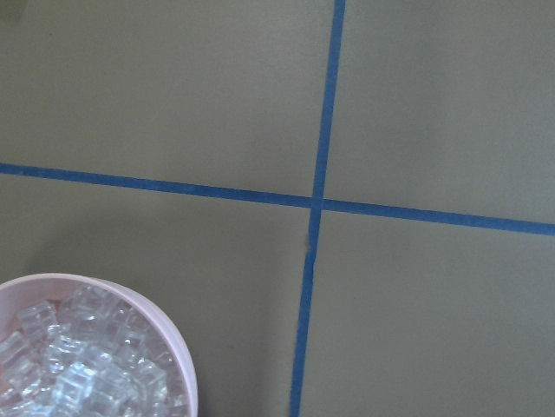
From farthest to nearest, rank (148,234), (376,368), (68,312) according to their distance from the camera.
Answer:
(148,234), (376,368), (68,312)

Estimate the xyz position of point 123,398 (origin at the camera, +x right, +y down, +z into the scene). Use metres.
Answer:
(-0.120, 0.148, 0.310)

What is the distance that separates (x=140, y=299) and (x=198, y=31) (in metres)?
0.25

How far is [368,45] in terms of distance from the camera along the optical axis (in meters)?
0.37

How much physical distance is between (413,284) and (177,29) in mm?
327

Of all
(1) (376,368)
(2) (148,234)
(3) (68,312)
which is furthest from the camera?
(2) (148,234)

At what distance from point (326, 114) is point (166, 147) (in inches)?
6.08

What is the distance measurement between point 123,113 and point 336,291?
26.4 centimetres

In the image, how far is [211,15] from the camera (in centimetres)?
38.7

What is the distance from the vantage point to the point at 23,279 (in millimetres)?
286

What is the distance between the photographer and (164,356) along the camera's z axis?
314 millimetres

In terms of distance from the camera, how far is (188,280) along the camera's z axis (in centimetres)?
37.5

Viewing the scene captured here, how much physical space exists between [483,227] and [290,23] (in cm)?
25.8

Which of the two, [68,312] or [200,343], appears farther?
[200,343]

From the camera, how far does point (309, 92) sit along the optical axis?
375mm

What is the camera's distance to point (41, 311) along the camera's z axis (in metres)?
0.34

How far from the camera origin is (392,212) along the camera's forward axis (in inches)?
14.30

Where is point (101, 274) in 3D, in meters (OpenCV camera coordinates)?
(-0.168, 0.065, 0.382)

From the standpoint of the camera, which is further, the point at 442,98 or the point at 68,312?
the point at 442,98

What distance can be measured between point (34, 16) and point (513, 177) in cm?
48.7

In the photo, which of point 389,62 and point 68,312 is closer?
point 68,312

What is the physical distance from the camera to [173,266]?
1.237 ft

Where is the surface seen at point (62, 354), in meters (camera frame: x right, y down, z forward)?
(-0.173, 0.118, 0.321)
